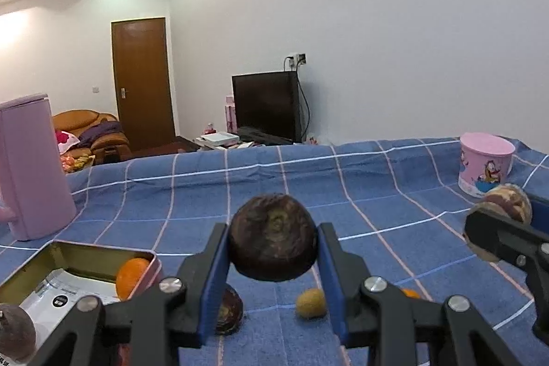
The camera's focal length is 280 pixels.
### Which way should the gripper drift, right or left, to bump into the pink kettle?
left

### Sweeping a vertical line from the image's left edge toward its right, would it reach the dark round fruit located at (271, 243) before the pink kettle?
no

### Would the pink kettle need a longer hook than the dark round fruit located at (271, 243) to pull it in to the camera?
yes

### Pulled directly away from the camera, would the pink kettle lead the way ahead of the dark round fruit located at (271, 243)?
yes

